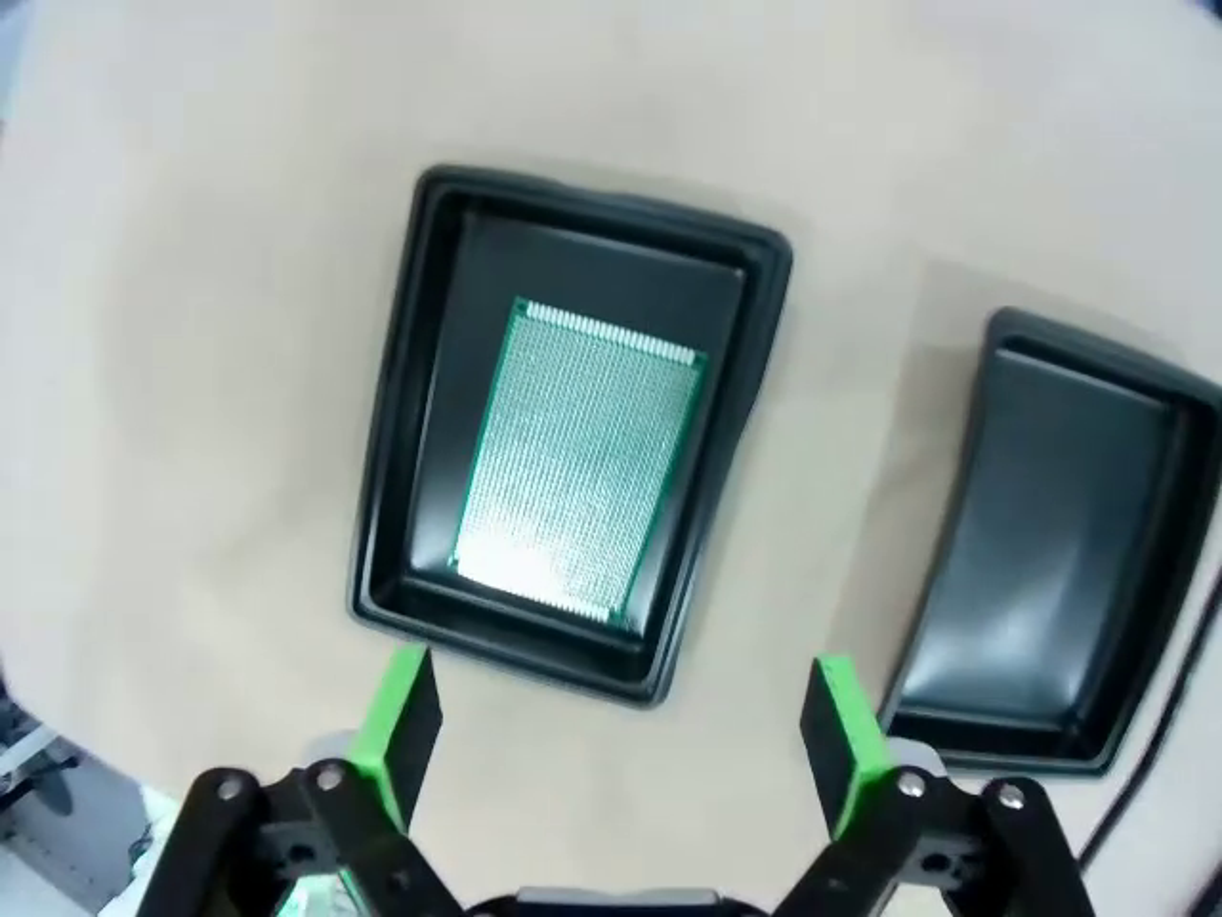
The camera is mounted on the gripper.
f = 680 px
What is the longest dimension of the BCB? Approximately 0.122 m.
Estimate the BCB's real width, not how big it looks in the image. Approximately 0.078 m.
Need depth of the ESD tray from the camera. Approximately 0.254 m.
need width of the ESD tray Approximately 0.135 m.
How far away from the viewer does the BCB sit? Approximately 0.277 m.
